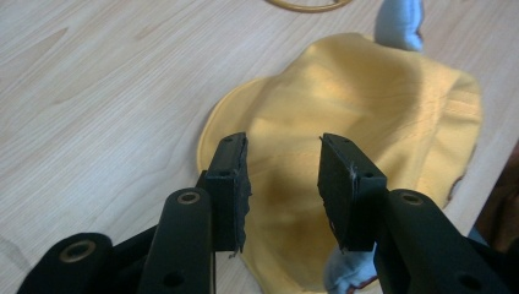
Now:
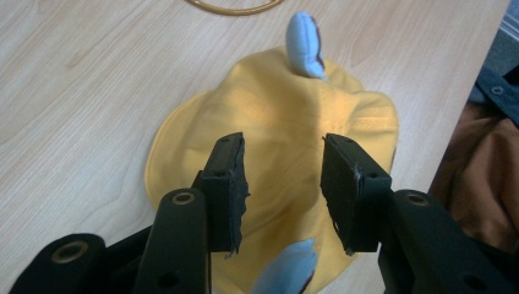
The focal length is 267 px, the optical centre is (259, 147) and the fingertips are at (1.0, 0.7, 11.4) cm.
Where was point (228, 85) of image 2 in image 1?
[303, 61]
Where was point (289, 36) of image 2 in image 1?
[389, 7]
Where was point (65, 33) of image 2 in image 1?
[138, 8]
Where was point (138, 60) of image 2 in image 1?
[202, 40]
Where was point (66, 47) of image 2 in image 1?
[137, 20]
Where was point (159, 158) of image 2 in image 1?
[216, 131]
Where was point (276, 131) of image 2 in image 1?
[354, 108]
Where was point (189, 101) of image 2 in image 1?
[247, 83]
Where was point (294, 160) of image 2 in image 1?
[374, 135]
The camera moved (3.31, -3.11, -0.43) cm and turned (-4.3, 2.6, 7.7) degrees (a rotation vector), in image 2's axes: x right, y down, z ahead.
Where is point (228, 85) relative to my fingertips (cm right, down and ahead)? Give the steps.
Match in image 1: (303, 61)
Lens distortion: small
With the camera's turn undone = (303, 61) rotated by (4.3, -2.6, -7.7) degrees = (278, 34)
Disparity in y = 34 - 85 = -51 px
Pixels from centre = 34 - 147 = -113 px
Depth = (focal length × move down - pixels from centre × move ahead) / disparity = (267 × (-3.11) - (-113) × (-0.43)) / (-51) = (-830.37 - 48.59) / (-51) = -878.96 / (-51) = 17.2 cm
Right of the camera = (x - centre x) × depth / focal length = (228 - 259) × 17.2 / 267 = -2.0 cm
Down from the camera = (y - centre y) × depth / focal length = (85 - 147) × 17.2 / 267 = -4.0 cm
From the fingertips = (right, down, depth) - fingertips = (-2.0, -4.0, 17.2) - (1.0, 0.7, 11.4) = (-3.0, -4.7, 5.8) cm
Would closing now pinch that exact spot? no
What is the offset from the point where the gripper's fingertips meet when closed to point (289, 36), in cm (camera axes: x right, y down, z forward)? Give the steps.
Match in image 1: (389, 7)
Lens distortion: small
With the camera's turn undone = (389, 7) rotated by (4.3, -2.6, -7.7) degrees = (358, -33)
Disparity in x = 358 - 289 = 69 px
Pixels from centre = 358 - 259 = 99 px
Depth = (focal length × move right - pixels from centre × move ahead) / disparity = (267 × 3.31 - 99 × (-0.43)) / 69 = (883.77 - (-42.57)) / 69 = 926.34 / 69 = 13.4 cm
Right of the camera = (x - centre x) × depth / focal length = (289 - 259) × 13.4 / 267 = 1.5 cm
Down from the camera = (y - centre y) × depth / focal length = (36 - 147) × 13.4 / 267 = -5.6 cm
From the fingertips = (right, down, depth) - fingertips = (1.5, -5.6, 13.4) - (1.0, 0.7, 11.4) = (0.5, -6.3, 2.0) cm
Would closing now pinch that exact spot? no
